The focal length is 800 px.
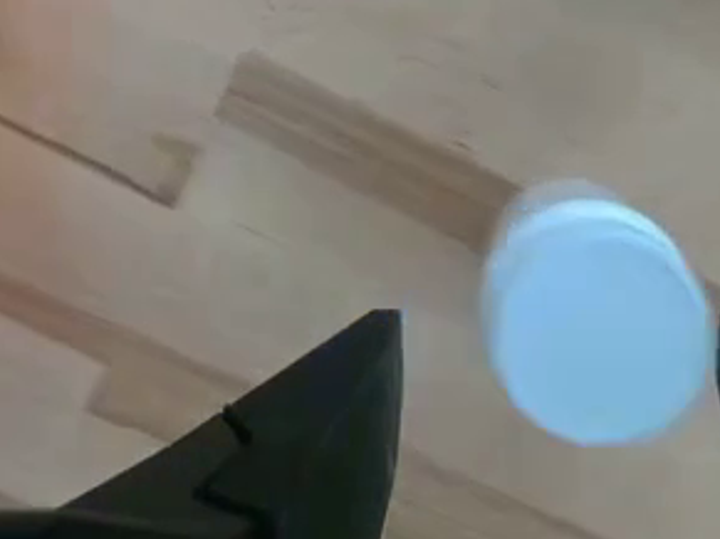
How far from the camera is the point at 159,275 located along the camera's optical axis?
0.212 meters

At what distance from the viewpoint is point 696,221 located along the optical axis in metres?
0.186

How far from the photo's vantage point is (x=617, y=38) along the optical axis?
181mm

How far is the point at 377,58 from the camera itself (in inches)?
7.57

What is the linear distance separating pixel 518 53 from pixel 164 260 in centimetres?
10.1

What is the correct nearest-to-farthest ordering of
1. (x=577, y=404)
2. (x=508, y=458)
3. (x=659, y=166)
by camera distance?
(x=577, y=404), (x=659, y=166), (x=508, y=458)

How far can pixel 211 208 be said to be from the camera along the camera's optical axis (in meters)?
0.207

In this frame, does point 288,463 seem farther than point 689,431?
No

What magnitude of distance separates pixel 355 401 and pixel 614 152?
0.128m

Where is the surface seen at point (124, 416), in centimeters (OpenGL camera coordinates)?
(-5.8, -3.7, -22.1)

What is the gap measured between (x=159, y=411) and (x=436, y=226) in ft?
0.282

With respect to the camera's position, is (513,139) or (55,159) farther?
(55,159)

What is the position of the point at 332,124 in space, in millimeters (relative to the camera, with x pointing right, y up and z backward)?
(-6, 35, -197)

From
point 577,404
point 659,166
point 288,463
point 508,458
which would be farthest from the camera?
point 508,458

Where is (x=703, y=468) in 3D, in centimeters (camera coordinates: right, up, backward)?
(8.8, -5.1, -19.7)

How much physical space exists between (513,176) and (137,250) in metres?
0.095

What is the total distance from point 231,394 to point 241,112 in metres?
0.071

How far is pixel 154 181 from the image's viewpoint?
208 mm

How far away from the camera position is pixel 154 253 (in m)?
0.211

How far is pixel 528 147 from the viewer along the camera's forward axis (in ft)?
0.623

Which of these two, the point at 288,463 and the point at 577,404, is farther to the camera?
the point at 577,404

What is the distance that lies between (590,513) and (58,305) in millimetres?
145

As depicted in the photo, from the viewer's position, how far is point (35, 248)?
21.6cm
